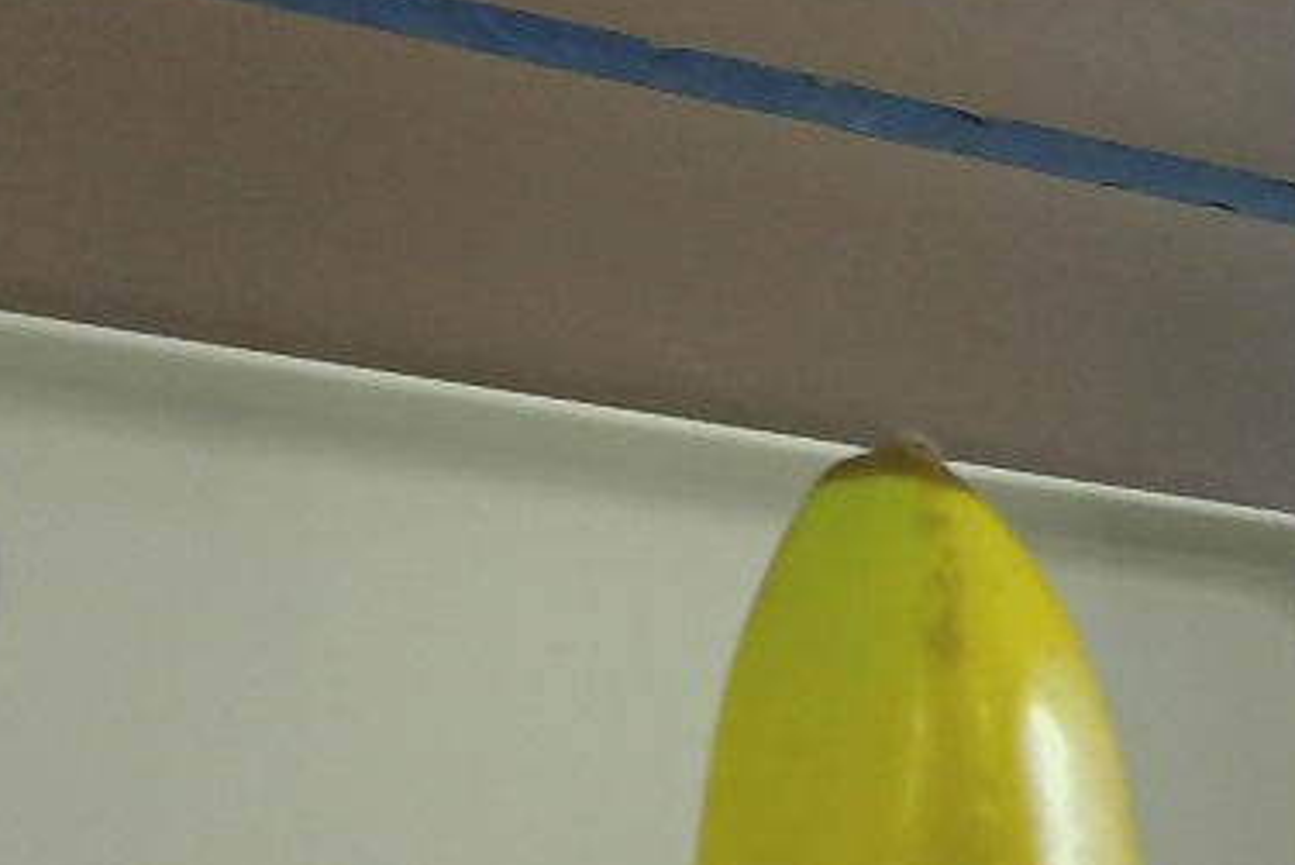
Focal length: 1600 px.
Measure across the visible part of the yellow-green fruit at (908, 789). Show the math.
True size ≈ 3.8 cm
Opposite edges: (707, 789), (1124, 789)
Apparent size = 1124 - 707 = 417 px
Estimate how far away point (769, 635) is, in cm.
15.1
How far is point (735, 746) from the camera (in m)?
0.147
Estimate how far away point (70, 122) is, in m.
0.269
